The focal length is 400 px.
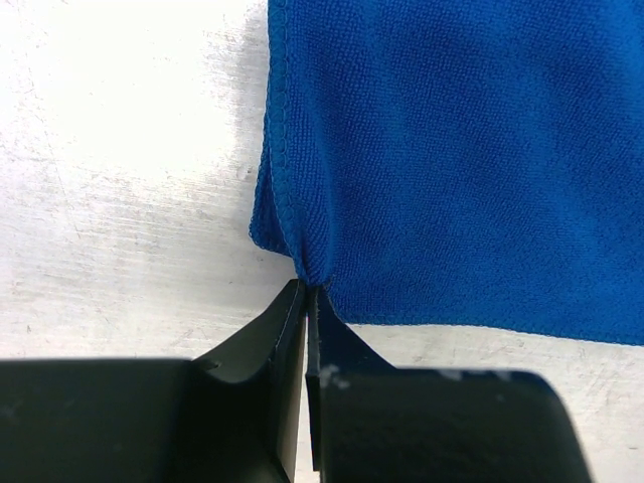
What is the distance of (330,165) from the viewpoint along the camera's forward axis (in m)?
0.133

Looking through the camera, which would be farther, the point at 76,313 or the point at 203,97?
the point at 76,313

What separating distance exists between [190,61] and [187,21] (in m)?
0.011

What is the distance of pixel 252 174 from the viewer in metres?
0.140

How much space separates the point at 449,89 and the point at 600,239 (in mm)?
86

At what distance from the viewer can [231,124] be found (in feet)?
0.431

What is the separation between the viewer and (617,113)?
12.8 cm

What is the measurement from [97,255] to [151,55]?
7.7cm

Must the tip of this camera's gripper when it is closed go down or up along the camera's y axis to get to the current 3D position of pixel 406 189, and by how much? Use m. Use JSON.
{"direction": "up", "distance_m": 0.037}

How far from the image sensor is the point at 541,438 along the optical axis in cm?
3.0

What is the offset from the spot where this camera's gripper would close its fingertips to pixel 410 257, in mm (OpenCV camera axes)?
(39, -13, 2)

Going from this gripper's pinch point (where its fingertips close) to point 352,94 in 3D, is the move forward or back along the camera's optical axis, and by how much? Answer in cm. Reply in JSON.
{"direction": "back", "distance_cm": 2.6}

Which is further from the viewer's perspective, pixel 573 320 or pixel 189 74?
pixel 573 320

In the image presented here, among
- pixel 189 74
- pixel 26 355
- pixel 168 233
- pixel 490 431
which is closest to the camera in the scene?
pixel 490 431

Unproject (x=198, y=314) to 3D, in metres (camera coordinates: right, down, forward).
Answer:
(-0.051, 0.029, 0.167)

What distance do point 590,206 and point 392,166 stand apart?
0.254 ft

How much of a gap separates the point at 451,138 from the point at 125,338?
0.155 meters

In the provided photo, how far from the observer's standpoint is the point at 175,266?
15.5 centimetres

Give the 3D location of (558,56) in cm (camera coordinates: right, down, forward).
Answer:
(7.4, -5.8, 12.0)

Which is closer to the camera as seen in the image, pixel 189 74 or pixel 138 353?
pixel 189 74

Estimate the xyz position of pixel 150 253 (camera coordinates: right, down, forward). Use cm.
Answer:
(-6.5, 0.3, 15.2)

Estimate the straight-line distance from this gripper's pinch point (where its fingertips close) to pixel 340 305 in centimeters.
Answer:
1.7

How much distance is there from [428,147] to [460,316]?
0.074 metres

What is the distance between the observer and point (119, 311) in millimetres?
164

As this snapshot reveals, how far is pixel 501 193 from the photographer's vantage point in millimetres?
142

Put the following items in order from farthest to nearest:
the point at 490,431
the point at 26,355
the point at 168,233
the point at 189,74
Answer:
1. the point at 26,355
2. the point at 168,233
3. the point at 189,74
4. the point at 490,431

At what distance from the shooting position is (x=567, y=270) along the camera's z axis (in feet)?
0.512
